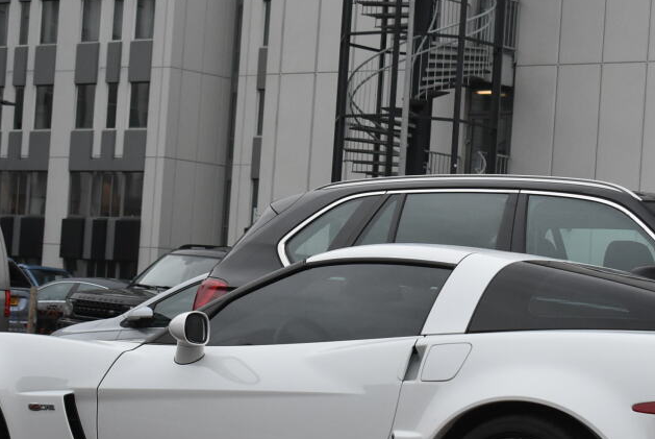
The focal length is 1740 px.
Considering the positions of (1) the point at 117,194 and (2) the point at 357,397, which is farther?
(1) the point at 117,194

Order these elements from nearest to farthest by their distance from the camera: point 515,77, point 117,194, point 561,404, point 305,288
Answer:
point 561,404 < point 305,288 < point 515,77 < point 117,194

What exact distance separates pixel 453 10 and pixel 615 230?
26.9 metres

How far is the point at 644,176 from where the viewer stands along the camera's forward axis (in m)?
32.3

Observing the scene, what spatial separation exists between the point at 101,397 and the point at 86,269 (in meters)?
48.3

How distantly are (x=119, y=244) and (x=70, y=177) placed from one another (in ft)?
10.4

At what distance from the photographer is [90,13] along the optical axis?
181 feet

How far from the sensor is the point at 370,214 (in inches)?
336

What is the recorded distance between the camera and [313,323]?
21.8ft

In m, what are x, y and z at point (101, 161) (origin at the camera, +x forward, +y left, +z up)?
(54.30, 6.94, 1.78)

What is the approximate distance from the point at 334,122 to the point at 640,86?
6.38 meters

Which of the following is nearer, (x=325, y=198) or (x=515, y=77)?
(x=325, y=198)

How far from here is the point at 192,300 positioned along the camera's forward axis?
1135cm

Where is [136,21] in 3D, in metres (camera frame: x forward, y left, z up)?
(53.81, 5.78, 6.01)

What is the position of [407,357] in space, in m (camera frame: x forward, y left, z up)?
(6.19, -0.28, -0.49)

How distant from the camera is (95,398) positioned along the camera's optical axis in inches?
278

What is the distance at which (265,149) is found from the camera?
123ft

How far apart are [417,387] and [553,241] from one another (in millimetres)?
2080

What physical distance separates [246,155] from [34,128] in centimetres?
1022

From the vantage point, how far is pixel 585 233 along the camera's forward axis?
310 inches

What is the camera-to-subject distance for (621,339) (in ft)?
18.5

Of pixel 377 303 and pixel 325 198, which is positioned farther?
pixel 325 198

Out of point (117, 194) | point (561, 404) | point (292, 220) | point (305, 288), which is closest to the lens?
point (561, 404)
